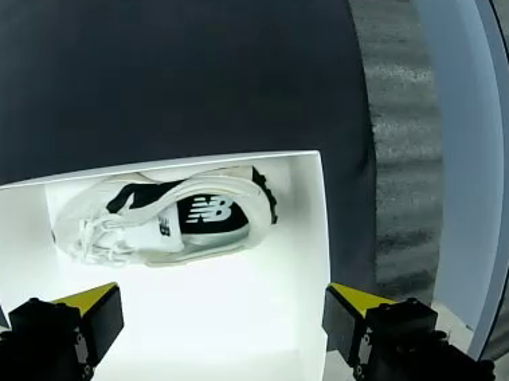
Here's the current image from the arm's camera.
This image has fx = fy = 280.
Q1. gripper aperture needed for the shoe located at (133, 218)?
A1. I'd say 9 cm.

